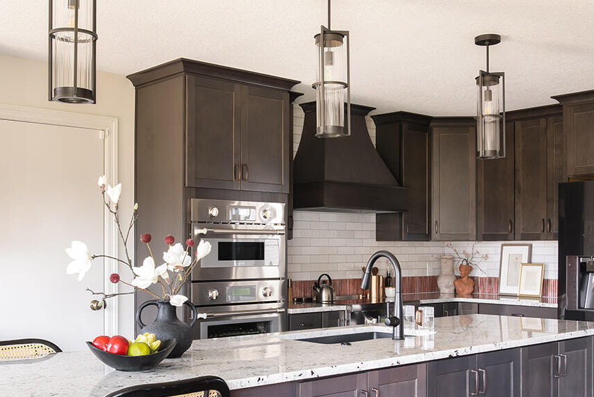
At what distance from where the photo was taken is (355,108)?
644 cm

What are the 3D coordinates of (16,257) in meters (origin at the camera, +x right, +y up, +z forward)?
(-1.81, -0.39, 4.75)

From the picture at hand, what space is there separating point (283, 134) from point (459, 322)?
6.50ft

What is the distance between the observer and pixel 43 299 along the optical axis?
4851 mm

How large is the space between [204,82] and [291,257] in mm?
1877

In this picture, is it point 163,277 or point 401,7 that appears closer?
point 163,277

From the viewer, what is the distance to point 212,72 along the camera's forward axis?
16.6 ft

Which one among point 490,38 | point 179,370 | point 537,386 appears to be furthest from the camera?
point 490,38

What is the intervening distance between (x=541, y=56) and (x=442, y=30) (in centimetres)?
93

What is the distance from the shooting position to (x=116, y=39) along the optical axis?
4.45 meters

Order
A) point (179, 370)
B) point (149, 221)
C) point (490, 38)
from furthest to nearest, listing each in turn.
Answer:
1. point (149, 221)
2. point (490, 38)
3. point (179, 370)

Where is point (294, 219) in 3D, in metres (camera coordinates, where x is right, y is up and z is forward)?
(-0.02, -0.18, 6.36)

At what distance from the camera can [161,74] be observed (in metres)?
5.12

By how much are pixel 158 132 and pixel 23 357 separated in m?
2.41

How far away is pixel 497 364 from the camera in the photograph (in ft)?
11.2

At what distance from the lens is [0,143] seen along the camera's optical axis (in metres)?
4.75

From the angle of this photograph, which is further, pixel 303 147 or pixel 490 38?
pixel 303 147

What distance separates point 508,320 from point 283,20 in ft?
7.25

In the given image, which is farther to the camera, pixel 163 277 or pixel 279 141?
pixel 279 141

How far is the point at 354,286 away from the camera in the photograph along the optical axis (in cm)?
682

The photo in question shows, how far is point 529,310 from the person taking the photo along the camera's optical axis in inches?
252

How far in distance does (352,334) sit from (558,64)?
8.27 ft

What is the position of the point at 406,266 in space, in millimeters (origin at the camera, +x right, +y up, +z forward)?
(1067, -671, 7167)
